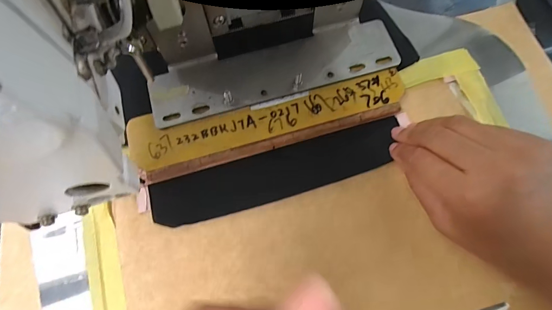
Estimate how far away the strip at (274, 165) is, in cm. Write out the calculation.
Endpoints: (151, 211), (392, 141)
Actual size ~ 20.7 cm
Apparent size = sqrt((392 - 151)**2 + (211 - 141)**2) = 251 px
Focal length ~ 330 px
Depth = focal length * actual size / apparent size = 330 * 20.7 / 251 = 27.2 cm
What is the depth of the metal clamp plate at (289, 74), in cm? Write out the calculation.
Endpoints: (151, 103), (391, 39)
Actual size ~ 21.8 cm
Apparent size = sqrt((391 - 151)**2 + (103 - 39)**2) = 248 px
Depth = focal length * actual size / apparent size = 330 * 21.8 / 248 = 29.0 cm
